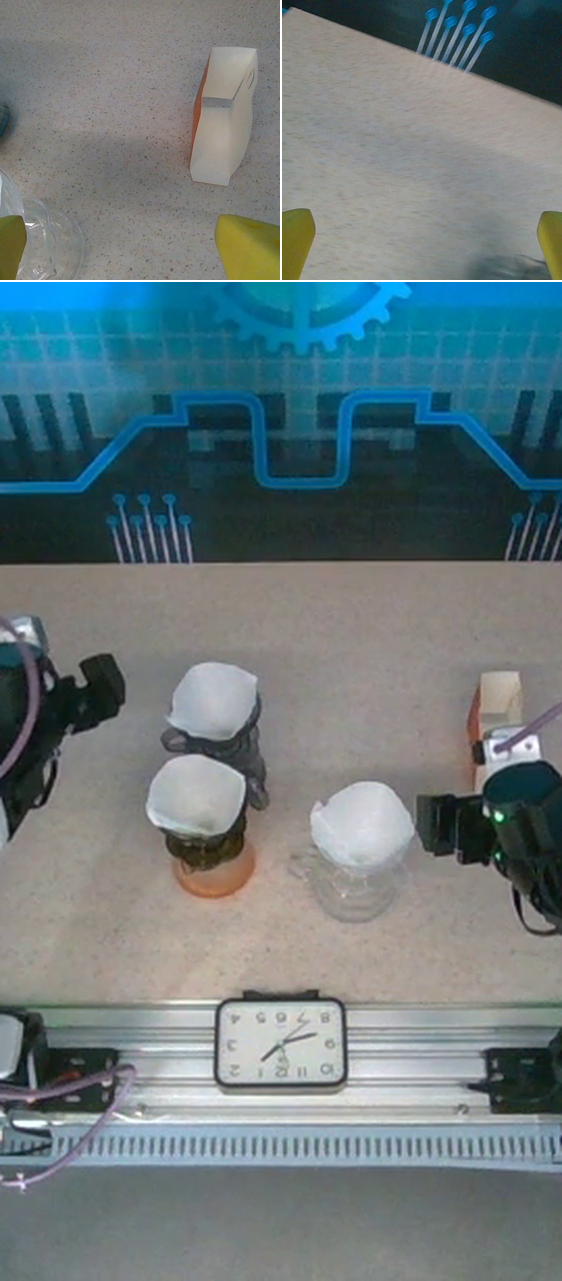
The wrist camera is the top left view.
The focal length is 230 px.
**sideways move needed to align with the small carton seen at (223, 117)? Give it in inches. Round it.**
6 in right to line up with the small carton seen at (223, 117).

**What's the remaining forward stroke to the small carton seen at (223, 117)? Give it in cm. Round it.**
Looks like 26 cm.

